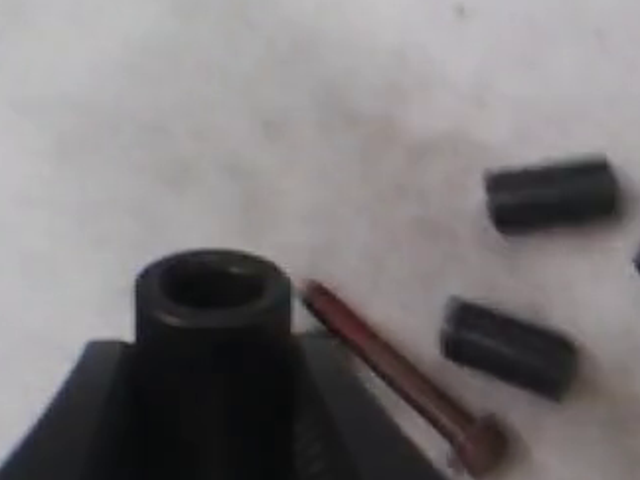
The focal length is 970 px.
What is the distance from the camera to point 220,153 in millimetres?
344

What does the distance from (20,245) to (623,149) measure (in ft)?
0.73

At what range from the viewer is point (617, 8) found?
30.0cm

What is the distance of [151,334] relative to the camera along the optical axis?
0.340 feet

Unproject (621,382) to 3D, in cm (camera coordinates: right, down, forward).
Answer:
(8.5, 4.0, 29.4)

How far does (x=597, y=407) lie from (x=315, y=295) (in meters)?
0.09

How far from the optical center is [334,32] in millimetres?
331

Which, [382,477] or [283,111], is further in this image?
[283,111]

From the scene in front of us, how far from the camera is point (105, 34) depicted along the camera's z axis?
1.196 ft

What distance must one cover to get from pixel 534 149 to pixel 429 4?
59mm

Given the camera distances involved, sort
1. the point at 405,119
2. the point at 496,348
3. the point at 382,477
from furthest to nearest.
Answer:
the point at 405,119 > the point at 496,348 > the point at 382,477

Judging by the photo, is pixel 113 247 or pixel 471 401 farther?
pixel 113 247

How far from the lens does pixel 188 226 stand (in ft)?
1.14

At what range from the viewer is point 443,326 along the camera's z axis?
30.2cm

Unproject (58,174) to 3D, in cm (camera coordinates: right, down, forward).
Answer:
(-10.2, -2.5, 36.8)

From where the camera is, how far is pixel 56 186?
0.37m

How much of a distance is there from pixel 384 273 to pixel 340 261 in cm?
1.5

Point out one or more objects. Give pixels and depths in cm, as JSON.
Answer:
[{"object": "black sleeve", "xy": [214, 453], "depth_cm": 10.6}]
